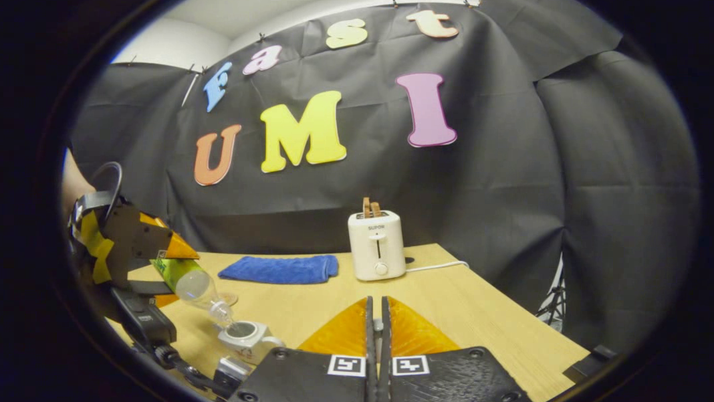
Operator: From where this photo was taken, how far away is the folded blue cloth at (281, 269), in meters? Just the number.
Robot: 0.557
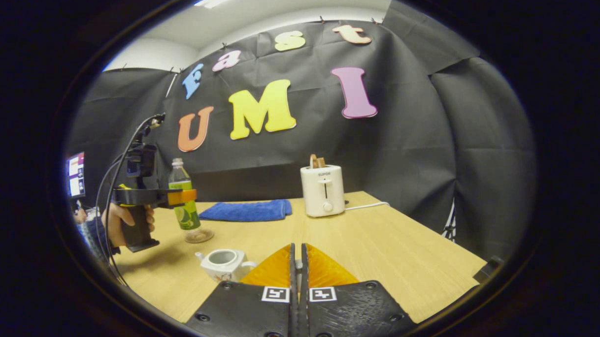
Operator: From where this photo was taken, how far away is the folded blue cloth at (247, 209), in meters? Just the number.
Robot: 0.546
